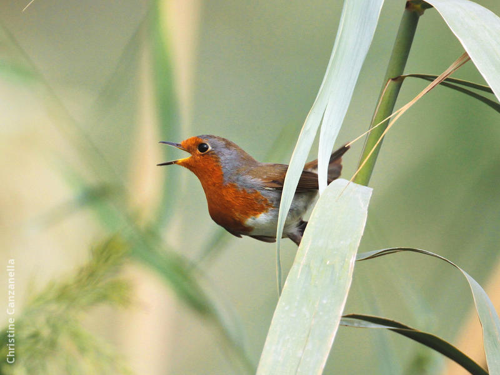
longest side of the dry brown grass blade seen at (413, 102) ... 11.8 centimeters
